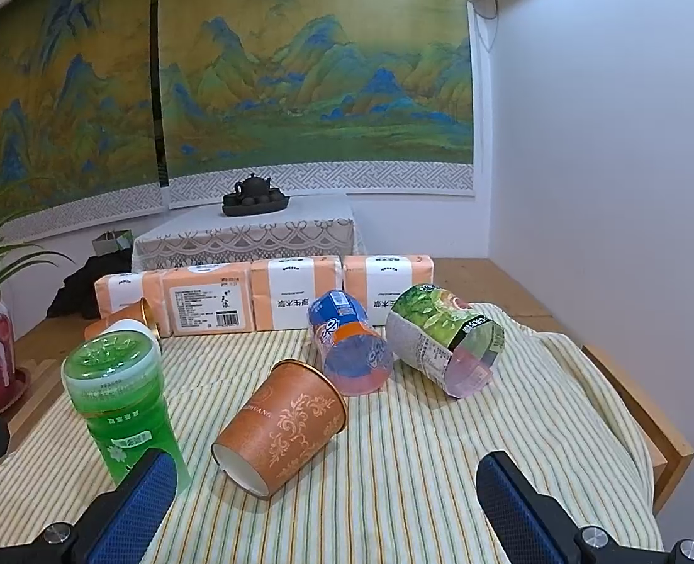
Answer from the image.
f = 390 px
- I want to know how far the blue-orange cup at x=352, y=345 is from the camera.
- 34.2 cm
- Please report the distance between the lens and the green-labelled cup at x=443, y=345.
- 32.8 cm
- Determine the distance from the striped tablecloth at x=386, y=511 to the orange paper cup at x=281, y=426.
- 9.4 cm
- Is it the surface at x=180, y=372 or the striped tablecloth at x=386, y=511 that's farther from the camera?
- the surface at x=180, y=372
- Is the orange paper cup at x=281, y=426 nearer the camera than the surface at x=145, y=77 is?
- yep
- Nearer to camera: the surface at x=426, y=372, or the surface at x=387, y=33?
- the surface at x=426, y=372
